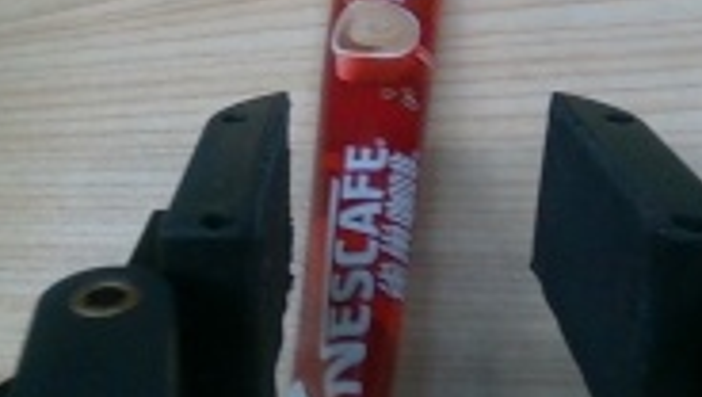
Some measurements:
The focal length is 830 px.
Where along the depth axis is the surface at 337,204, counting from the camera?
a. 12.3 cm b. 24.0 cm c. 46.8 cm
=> a
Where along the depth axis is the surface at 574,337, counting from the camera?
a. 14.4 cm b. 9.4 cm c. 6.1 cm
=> b
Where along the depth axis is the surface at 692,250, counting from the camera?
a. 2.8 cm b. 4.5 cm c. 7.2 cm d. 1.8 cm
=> c
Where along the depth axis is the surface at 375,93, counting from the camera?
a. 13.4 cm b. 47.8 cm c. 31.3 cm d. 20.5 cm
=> a
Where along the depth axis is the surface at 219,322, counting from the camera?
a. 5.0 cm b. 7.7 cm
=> b
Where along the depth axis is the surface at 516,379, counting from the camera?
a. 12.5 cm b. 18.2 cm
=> a
